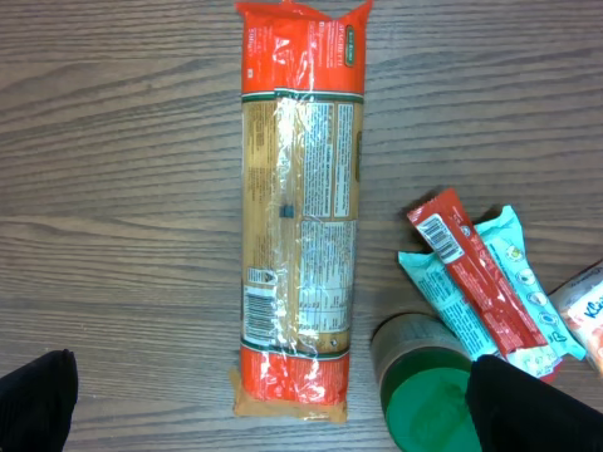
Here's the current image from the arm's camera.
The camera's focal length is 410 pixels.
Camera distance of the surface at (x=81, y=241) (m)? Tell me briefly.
The camera is separated from the surface at (x=81, y=241) by 0.323 m.
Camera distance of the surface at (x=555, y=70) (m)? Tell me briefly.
The camera is separated from the surface at (x=555, y=70) by 0.287 m.
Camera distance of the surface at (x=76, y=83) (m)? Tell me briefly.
The camera is separated from the surface at (x=76, y=83) by 0.301 m.
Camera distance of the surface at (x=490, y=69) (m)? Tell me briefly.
The camera is separated from the surface at (x=490, y=69) by 0.289 m.
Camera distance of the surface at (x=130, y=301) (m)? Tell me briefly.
The camera is separated from the surface at (x=130, y=301) by 0.330 m.
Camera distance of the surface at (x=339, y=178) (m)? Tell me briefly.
The camera is separated from the surface at (x=339, y=178) by 0.274 m.
